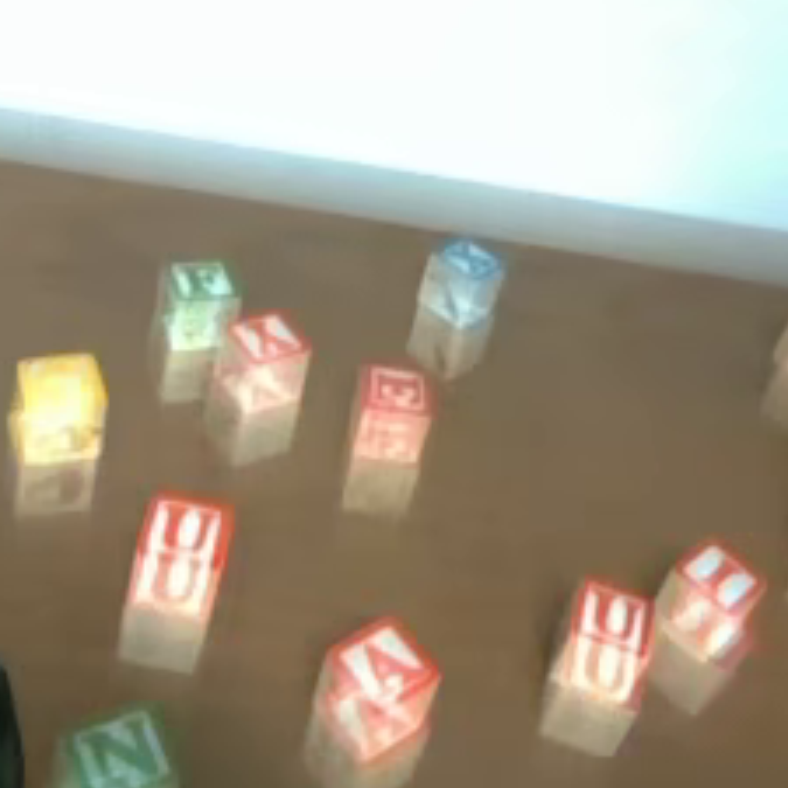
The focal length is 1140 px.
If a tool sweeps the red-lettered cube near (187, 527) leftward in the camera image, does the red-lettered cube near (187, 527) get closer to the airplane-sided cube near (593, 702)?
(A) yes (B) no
B
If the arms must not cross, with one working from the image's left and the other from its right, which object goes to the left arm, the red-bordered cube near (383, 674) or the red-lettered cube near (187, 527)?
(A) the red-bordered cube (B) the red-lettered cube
B
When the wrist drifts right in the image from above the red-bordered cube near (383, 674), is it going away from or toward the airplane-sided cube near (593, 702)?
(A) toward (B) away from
A
